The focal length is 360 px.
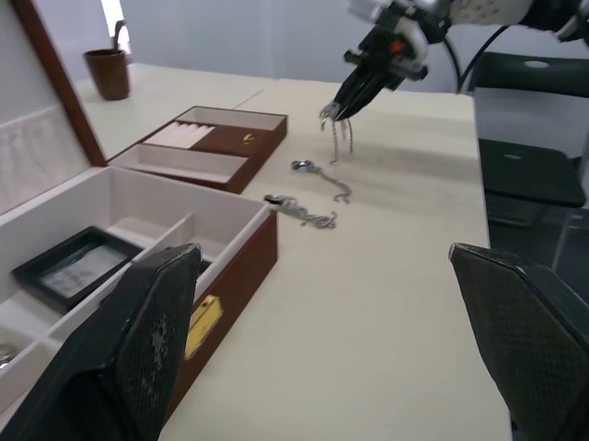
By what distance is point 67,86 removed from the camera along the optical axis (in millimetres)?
301

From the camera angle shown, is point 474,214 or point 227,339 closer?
point 227,339

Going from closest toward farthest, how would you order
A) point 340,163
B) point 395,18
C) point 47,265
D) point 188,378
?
point 188,378 < point 47,265 < point 395,18 < point 340,163

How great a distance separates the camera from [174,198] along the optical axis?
311mm

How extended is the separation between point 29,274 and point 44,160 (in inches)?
3.71

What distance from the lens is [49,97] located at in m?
0.298

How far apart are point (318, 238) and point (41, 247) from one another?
224 millimetres

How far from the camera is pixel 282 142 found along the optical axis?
0.520 metres

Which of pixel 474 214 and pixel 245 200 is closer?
pixel 245 200

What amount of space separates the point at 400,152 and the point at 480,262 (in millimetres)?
427

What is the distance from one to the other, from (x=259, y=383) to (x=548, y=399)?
0.183 m

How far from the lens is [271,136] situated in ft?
1.557

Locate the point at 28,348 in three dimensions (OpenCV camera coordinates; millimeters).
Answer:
(-148, 74, 200)

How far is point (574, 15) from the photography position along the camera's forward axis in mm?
345

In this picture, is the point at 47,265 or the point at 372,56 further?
the point at 372,56

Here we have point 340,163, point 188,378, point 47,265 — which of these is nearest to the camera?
point 188,378

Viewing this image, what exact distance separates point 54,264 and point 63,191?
57 millimetres

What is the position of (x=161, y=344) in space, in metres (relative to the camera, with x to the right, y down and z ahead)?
(-0.027, 0.026, 0.073)

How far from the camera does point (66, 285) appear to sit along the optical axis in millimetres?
264

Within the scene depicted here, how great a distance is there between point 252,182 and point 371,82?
0.171 m

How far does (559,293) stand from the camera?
0.066 m

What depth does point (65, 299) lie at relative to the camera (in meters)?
0.243

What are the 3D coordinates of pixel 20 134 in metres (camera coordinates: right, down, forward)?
(-0.212, -0.063, 0.279)
